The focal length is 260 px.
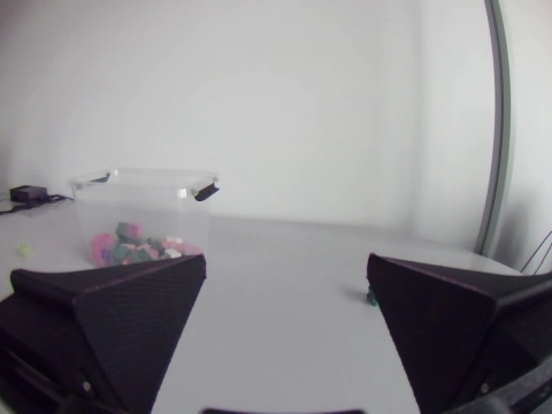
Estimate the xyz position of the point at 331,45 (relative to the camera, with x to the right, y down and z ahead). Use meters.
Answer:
(0.166, -0.493, 0.678)

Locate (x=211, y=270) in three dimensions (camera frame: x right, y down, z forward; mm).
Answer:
(-128, 125, 493)

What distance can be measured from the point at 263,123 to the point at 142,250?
0.516 metres

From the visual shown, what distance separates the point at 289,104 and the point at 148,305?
2.466 ft

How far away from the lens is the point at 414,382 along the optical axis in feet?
0.222

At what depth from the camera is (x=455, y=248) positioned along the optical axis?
1.992 ft

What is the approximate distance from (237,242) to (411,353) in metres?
0.587

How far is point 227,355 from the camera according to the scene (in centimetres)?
28.2

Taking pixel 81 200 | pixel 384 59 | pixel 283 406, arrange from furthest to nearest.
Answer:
pixel 384 59 → pixel 81 200 → pixel 283 406

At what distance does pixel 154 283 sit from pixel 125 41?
1032 mm

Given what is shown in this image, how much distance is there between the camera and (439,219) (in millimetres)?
789

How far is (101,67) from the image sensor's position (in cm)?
73.5

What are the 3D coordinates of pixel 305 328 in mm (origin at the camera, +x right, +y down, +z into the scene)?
(40, 173, 343)

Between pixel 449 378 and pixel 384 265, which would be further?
pixel 384 265

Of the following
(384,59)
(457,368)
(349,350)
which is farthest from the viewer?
(384,59)

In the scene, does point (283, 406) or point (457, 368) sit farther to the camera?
point (283, 406)

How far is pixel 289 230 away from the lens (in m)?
0.741

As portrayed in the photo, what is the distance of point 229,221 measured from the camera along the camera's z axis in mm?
792

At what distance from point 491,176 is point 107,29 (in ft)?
4.655

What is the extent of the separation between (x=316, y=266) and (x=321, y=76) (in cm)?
54.6

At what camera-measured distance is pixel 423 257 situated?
0.568m

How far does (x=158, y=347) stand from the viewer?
73 millimetres

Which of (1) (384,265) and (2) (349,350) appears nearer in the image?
(1) (384,265)
